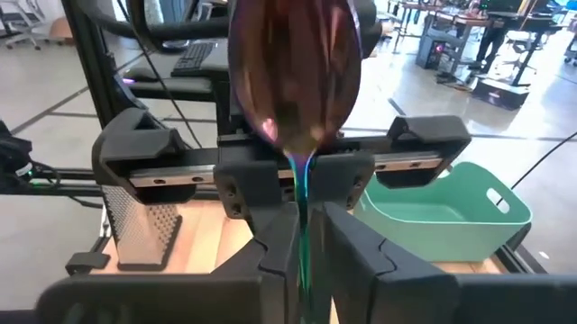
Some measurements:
Query: Where would the metal grater land, bottom or top, once the image is given a quarter-turn counterclockwise?
Result: Bottom.
Query: Suppose the metal grater moved straight down the image without any sideways drift. Would it end up in the left half of the frame?
Result: Yes.
